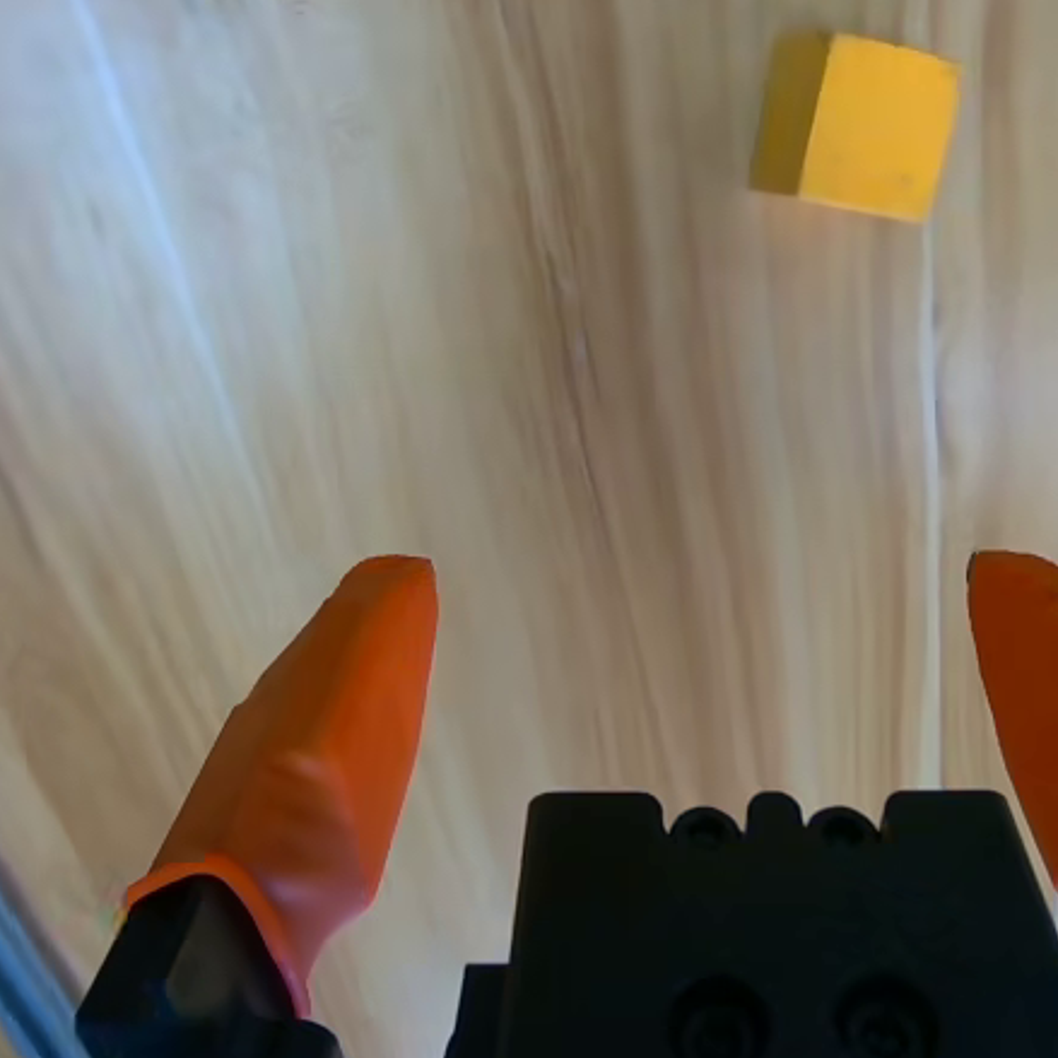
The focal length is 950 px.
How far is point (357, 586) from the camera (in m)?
0.128
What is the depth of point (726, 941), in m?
0.069
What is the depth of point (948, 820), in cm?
7.9
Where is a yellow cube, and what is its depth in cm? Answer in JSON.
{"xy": [856, 128], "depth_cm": 24.0}
